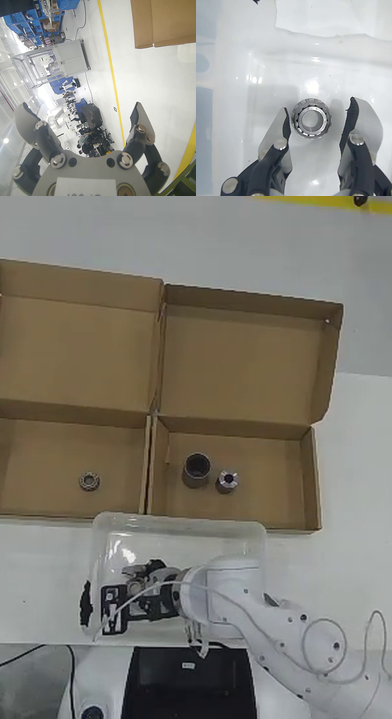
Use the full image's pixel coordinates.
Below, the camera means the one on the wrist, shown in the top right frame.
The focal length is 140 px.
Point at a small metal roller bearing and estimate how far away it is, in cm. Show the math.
Location: (311, 121)
Endpoints: (311, 98), (311, 138)
Span in the image = 138 - 98 = 40 px
Real span ≈ 3.6 cm
Distance from the camera = focal length * real span / span in the image = 140 * 3.6 / 40 = 12.6 cm
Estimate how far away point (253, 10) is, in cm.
12.3
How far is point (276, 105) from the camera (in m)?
0.134
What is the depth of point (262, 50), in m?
0.128
